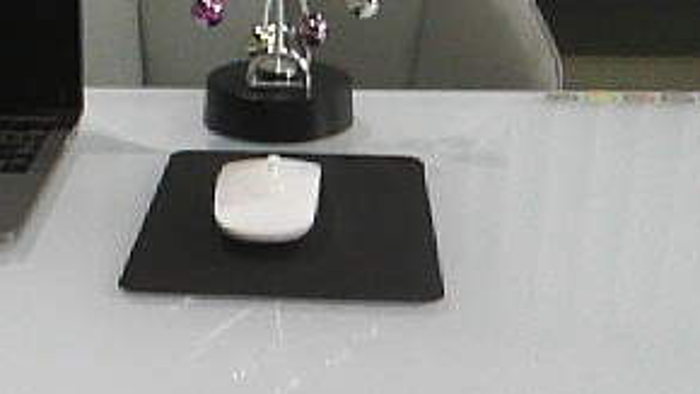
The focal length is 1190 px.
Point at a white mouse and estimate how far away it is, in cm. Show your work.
Pixel: (269, 194)
Opposite edges: (216, 199), (317, 199)
Size in pixels = 317 - 216 = 101 px
Real size ≈ 5.5 cm
Distance from the camera = focal length * real size / size in pixels = 1190 * 5.5 / 101 = 64.8 cm
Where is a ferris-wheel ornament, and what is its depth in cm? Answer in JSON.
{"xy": [273, 93], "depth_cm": 81.0}
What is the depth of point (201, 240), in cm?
65.0
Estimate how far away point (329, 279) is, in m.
0.606
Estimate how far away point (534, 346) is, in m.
0.545
